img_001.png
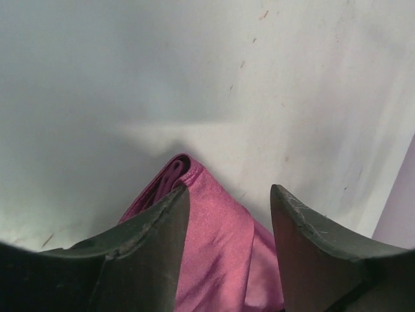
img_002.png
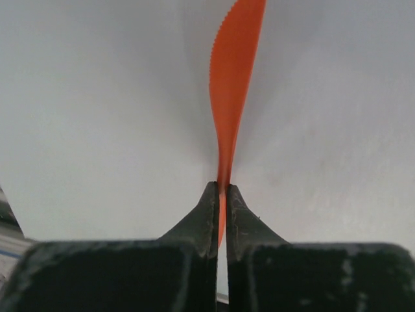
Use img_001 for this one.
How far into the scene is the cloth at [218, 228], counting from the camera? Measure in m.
Roughly 0.182 metres.
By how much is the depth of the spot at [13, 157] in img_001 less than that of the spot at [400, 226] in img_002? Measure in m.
0.065 metres.
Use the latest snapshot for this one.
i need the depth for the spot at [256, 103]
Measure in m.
Roughly 0.118 metres.
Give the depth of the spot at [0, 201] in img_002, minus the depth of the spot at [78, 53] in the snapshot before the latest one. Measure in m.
0.193 metres.
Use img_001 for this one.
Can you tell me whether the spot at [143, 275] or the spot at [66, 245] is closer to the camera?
The spot at [143, 275].
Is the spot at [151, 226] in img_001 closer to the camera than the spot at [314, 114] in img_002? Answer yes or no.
Yes.
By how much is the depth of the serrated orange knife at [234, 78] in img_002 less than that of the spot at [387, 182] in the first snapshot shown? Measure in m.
0.490 metres.
